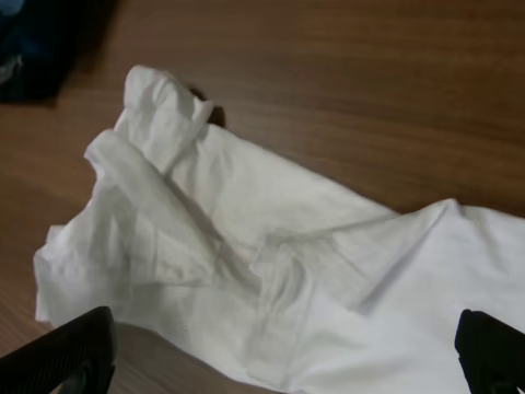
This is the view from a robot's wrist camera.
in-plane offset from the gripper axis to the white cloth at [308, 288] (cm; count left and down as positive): -1.1, 10.9
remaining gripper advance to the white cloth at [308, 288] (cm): 15.0
